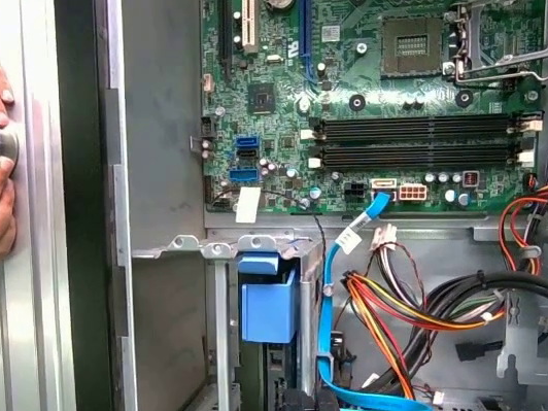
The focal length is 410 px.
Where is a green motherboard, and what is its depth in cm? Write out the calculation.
Position in the image: (335, 107)
Edge pixels: (203, 107), (541, 107)
Span in the image = 541 − 203 = 338 px
Actual span ≈ 24.7 cm
Distance from the camera = focal length × actual span ÷ span in the image = 410 × 24.7 ÷ 338 = 30.0 cm
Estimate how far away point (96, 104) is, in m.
0.170
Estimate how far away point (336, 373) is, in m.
0.304
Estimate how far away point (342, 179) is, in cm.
30.9
